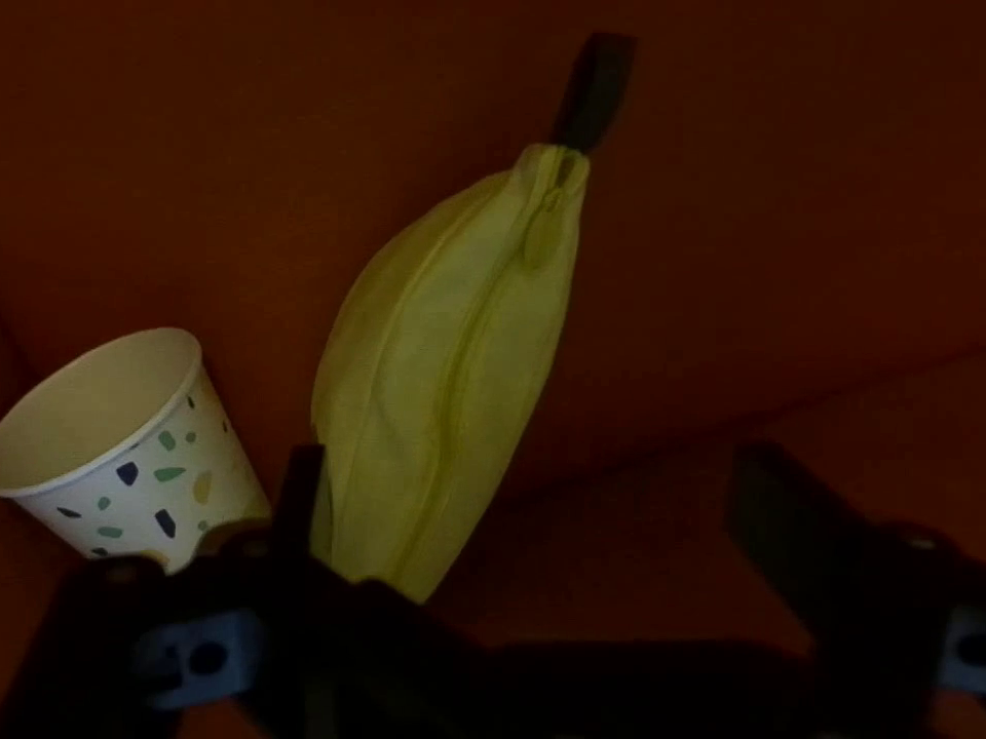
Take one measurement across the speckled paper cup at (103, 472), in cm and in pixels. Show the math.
Physical size ≈ 7.9 cm
Edge pixels: (23, 507), (227, 420)
Size in the image = √((227 − 23)² + (507 − 420)²) = 222 px
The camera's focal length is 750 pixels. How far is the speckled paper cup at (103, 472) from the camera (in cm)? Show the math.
Depth = focal length × physical size ÷ size in the image = 750 × 7.9 ÷ 222 = 26.7 cm
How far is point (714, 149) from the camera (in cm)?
32.1
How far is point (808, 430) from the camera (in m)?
0.375
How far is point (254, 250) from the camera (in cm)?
31.3
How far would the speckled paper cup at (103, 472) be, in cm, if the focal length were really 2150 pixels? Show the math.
Depth = focal length × physical size ÷ size in the image = 2150 × 7.9 ÷ 222 = 76.5 cm
